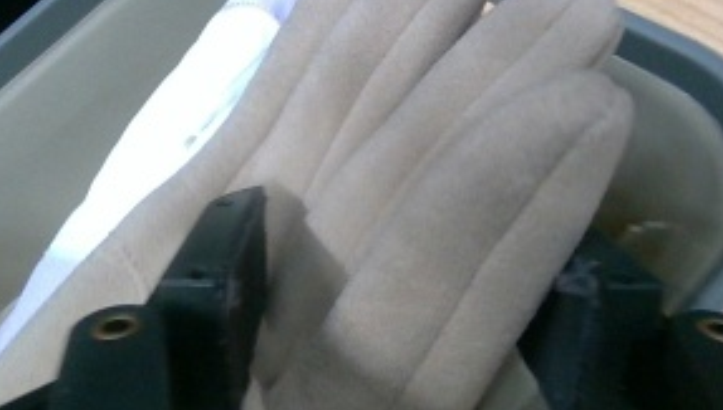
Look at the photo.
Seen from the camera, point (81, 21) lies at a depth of 18.0 centimetres.
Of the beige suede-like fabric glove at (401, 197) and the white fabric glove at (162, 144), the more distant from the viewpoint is the white fabric glove.
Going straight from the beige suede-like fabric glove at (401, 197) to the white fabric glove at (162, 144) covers 7.7 centimetres.
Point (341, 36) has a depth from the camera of 10.6 centimetres.
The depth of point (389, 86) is 9.9 centimetres.
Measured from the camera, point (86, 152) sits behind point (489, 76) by 11.5 centimetres.
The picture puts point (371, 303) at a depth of 8.1 centimetres.
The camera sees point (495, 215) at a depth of 8.0 centimetres.
